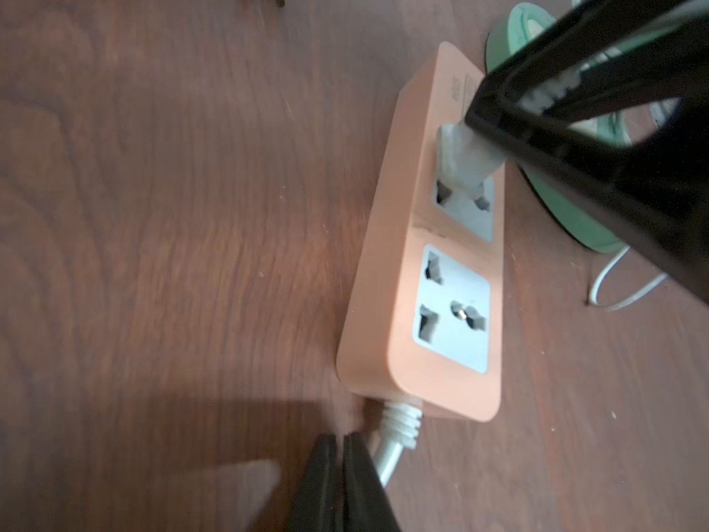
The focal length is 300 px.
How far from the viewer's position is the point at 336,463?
0.084 m

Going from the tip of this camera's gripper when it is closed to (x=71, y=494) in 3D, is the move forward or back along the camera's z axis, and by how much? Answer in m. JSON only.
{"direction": "back", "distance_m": 0.032}

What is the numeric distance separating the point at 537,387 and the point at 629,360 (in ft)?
0.425

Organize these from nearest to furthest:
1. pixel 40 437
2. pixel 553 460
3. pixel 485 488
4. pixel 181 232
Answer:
1. pixel 40 437
2. pixel 181 232
3. pixel 485 488
4. pixel 553 460

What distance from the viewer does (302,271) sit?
4.14 inches

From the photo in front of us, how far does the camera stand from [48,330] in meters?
0.067

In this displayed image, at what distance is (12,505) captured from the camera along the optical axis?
0.057 m

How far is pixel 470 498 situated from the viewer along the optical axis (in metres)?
0.122

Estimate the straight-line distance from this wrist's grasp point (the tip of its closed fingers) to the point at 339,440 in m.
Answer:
0.003

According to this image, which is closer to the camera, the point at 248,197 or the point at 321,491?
the point at 321,491

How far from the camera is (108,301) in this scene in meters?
0.074

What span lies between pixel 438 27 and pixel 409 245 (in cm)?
17.5

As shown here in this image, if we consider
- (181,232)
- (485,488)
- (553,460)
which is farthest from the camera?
(553,460)

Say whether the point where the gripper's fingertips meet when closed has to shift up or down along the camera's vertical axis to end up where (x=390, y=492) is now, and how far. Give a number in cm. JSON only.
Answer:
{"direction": "down", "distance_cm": 2.2}

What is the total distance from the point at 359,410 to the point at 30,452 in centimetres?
8.4

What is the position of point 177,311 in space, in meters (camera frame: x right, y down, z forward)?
(-0.050, 0.012, 0.082)

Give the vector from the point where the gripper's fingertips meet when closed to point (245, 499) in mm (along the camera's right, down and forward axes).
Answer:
(-26, 8, -16)

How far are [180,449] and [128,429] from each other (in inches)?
0.51

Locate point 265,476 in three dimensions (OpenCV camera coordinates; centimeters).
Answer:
(-2.5, 5.6, 8.3)

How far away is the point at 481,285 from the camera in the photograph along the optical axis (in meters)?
0.107

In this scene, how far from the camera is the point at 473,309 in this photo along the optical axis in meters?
0.102

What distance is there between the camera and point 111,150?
0.272ft

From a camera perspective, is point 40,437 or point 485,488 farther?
point 485,488

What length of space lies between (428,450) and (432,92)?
0.445 ft

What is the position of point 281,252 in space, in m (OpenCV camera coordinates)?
(-0.026, -0.004, 0.102)

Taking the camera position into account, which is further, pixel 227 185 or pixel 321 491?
pixel 227 185
